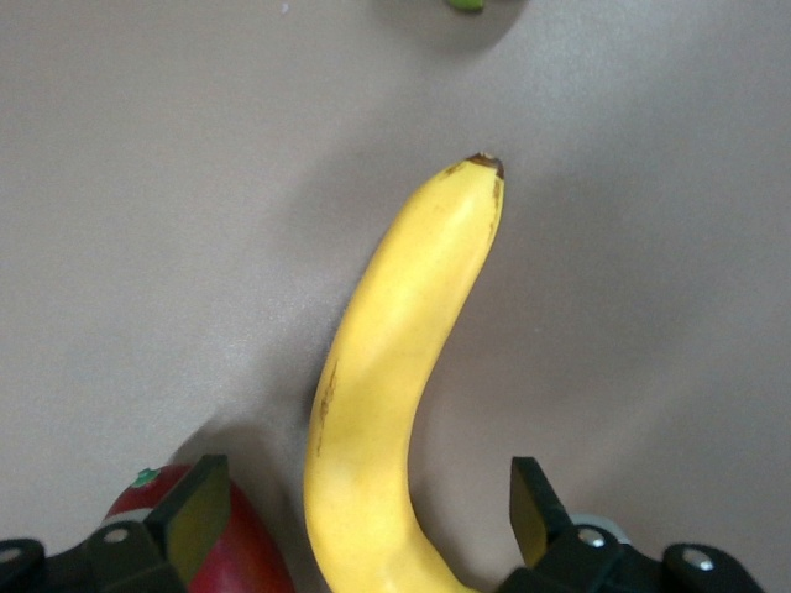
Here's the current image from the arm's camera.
- Verify: TCP axis passes within 1 centimeter of the yellow banana at (372, 549).
- no
